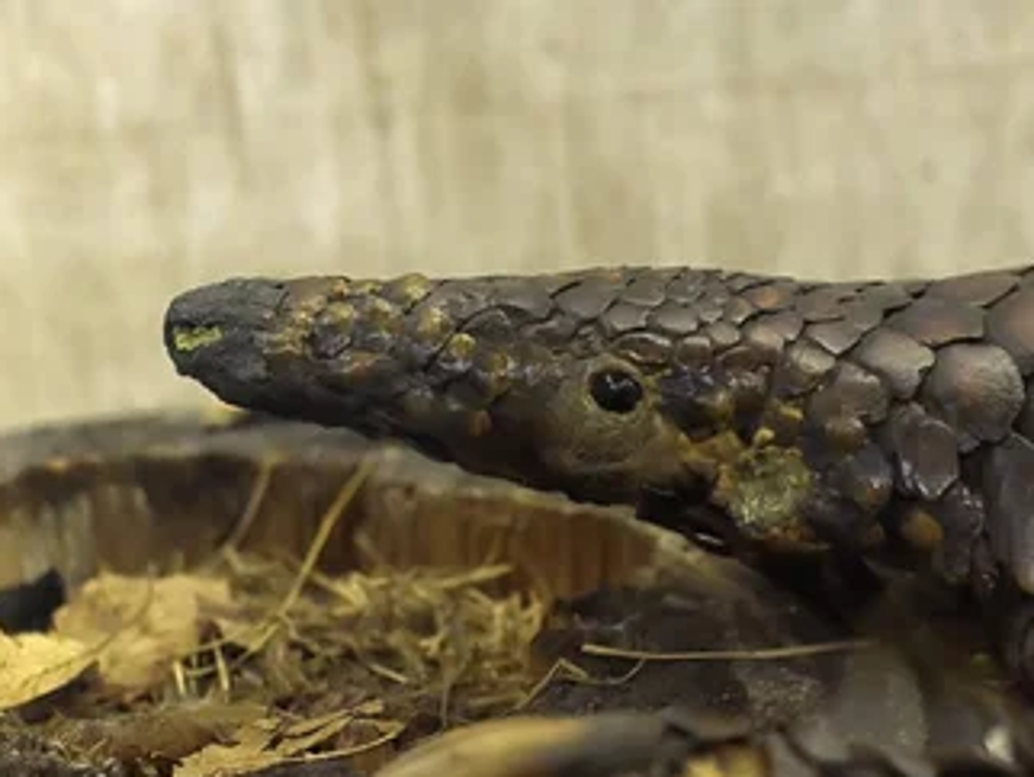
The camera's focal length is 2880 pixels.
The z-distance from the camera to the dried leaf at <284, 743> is 480 millimeters.
